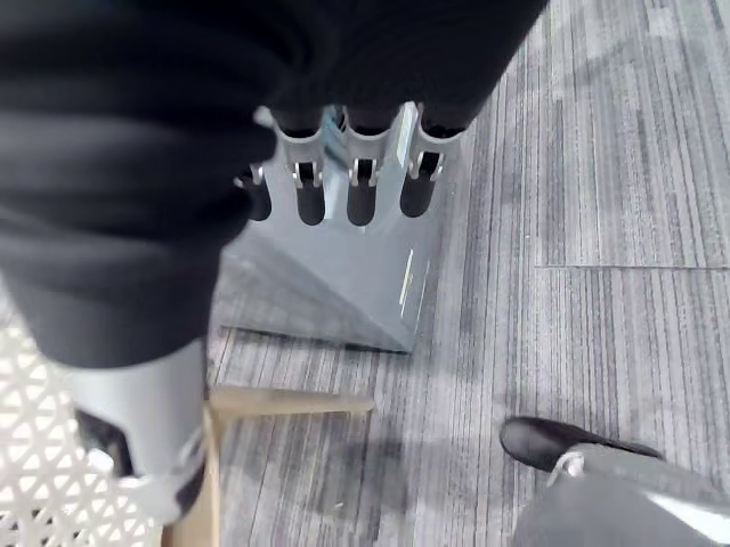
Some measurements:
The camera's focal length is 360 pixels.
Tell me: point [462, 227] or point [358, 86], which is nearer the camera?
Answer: point [358, 86]
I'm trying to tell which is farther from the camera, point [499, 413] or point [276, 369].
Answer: point [276, 369]
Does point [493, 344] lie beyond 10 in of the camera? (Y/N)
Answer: Y
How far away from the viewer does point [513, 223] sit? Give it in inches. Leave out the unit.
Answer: 23.3
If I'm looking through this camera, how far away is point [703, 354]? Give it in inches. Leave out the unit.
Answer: 18.1
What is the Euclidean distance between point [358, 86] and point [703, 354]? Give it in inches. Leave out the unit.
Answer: 23.7
